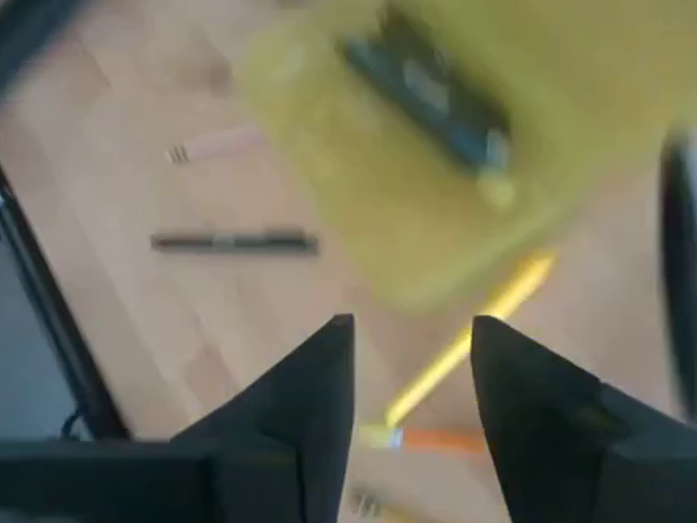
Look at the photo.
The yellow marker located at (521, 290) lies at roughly 29.5 centimetres from the camera.
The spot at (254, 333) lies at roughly 36.2 centimetres from the camera.
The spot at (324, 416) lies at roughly 7.0 centimetres from the camera.
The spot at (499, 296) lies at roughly 29.9 centimetres from the camera.
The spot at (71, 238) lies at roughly 45.4 centimetres from the camera.
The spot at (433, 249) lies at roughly 32.2 centimetres from the camera.
